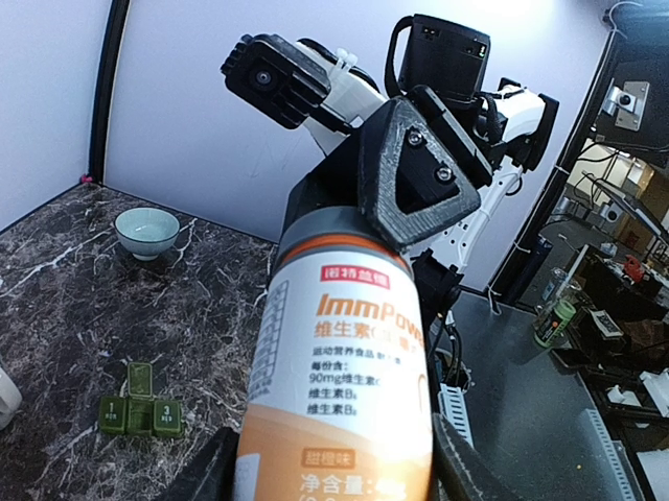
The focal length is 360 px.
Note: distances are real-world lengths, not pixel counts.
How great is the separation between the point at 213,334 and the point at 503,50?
716 mm

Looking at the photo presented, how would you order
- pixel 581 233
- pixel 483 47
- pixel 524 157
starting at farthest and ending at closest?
pixel 581 233 → pixel 524 157 → pixel 483 47

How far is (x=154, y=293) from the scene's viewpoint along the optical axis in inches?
19.44

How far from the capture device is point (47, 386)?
302 millimetres

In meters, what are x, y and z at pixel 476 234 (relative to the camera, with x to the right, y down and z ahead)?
(0.224, -0.027, 0.505)

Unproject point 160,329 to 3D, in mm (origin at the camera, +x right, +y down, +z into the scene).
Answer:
(-223, 104, 443)

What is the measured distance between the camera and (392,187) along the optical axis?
0.123 m

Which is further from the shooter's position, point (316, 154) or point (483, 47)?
point (316, 154)

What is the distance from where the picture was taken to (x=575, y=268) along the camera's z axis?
2.535 ft

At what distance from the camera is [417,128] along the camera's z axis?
0.147 meters

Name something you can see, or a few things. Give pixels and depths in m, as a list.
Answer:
- bottle [350,386]: 0.075 m

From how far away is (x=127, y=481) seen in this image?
10.29 inches

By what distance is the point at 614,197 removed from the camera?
66.2 cm

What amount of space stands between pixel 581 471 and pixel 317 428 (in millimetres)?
635

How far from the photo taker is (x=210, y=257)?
2.027 ft

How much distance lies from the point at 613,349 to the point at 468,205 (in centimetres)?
321.8

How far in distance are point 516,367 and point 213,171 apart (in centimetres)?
74.8

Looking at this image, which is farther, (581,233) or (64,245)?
(581,233)
